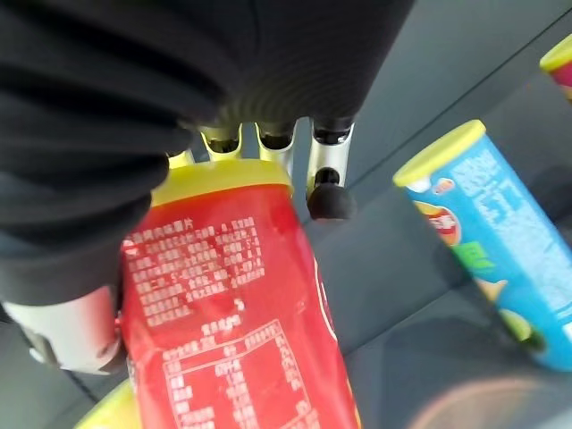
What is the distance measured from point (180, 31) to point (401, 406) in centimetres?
37.0

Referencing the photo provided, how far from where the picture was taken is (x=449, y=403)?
0.270m

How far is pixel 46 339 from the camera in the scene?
6.8cm

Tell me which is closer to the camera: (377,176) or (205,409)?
(205,409)

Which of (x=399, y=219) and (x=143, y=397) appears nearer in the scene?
(x=143, y=397)

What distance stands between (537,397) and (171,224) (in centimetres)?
31.4

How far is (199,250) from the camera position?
87 mm

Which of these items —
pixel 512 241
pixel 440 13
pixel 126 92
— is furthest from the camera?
pixel 440 13

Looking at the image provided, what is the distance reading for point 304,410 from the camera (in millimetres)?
88

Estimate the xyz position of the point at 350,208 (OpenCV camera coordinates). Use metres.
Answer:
(0.035, -0.009, 0.126)

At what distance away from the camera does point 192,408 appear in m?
0.079

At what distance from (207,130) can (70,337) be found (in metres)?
0.085

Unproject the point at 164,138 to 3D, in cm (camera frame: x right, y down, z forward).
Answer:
(-2.1, -1.7, 5.4)

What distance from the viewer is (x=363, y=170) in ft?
1.287

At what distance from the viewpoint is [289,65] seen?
0.063 m

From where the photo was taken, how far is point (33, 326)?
0.208 ft

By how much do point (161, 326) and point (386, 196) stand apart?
371 mm
